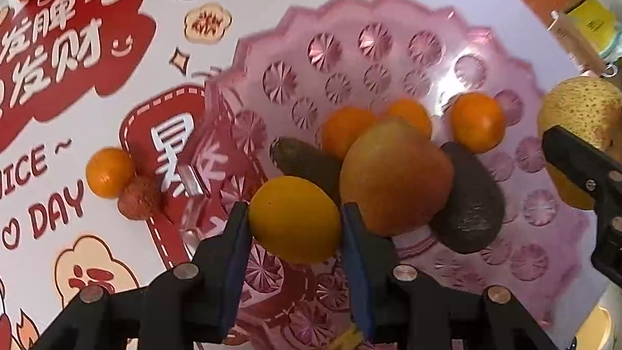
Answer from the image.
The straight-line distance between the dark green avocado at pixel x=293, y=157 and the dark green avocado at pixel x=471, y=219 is 11.6 centimetres.
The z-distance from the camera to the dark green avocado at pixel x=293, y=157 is 19.2 centimetres.
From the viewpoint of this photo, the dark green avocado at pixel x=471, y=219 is 16.4 centimetres away.
